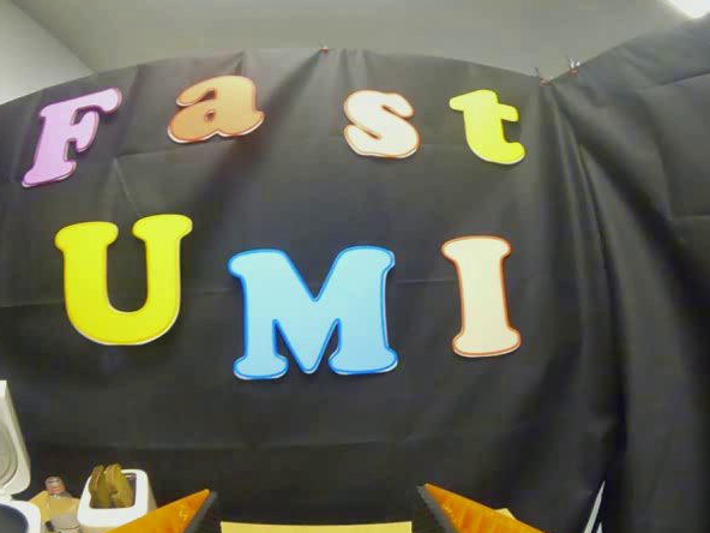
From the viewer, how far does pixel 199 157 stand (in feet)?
2.791

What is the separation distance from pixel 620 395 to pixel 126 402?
1.167 metres

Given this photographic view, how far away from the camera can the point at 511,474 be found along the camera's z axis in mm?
781

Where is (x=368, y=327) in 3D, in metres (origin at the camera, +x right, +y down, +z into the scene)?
(0.031, 0.148, 0.829)

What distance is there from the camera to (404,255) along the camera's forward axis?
87.6 cm

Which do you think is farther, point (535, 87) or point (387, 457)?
point (535, 87)

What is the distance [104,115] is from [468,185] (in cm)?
100.0

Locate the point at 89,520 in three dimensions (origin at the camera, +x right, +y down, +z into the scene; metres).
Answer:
(-0.394, 0.410, 0.347)

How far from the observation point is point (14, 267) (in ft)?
2.228

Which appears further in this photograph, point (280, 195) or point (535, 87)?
point (535, 87)

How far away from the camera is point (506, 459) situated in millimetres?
784

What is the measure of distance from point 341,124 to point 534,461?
107.8 centimetres

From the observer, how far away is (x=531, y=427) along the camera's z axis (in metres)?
0.805

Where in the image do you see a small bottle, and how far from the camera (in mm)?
[58, 504], 352 mm

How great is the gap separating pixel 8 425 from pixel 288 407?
56.5 cm

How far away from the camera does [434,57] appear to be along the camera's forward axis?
108.7 cm

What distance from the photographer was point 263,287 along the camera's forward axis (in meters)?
0.806

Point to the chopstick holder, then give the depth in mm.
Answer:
(115, 504), 404 mm
